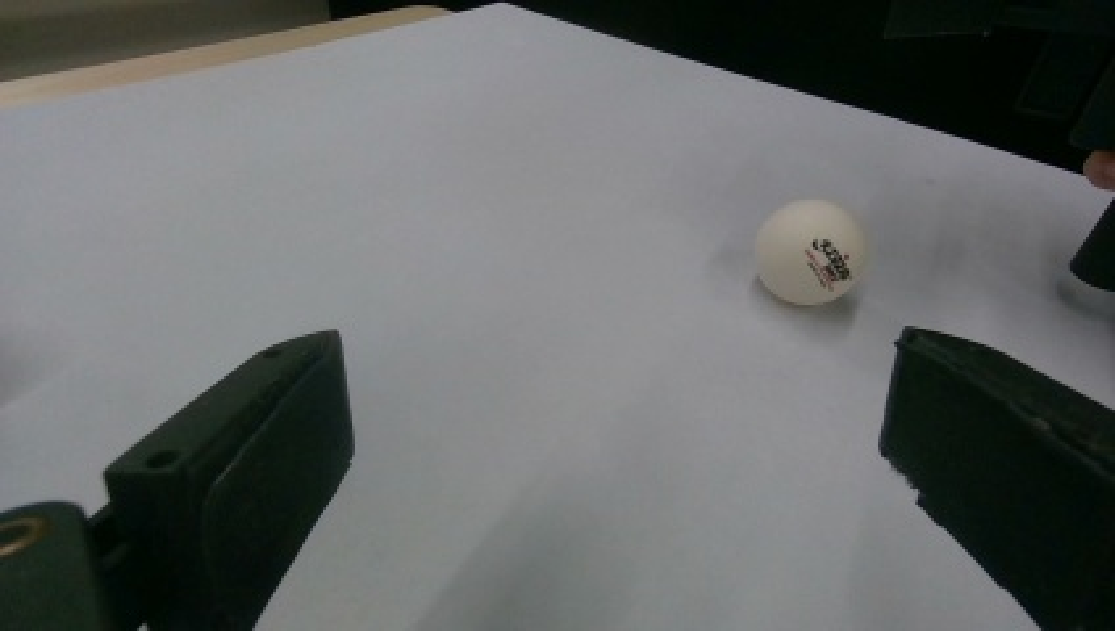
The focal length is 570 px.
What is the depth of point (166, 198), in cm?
24.2
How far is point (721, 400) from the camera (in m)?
0.186
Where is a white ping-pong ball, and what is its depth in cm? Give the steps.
Position in the image: (811, 243)
Endpoints: (811, 201), (811, 303)
Size in pixels = 303 - 201 = 102 px
Real size ≈ 3.8 cm
Depth = focal length * real size / size in pixels = 570 * 3.8 / 102 = 21.2 cm
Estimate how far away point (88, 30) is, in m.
1.153
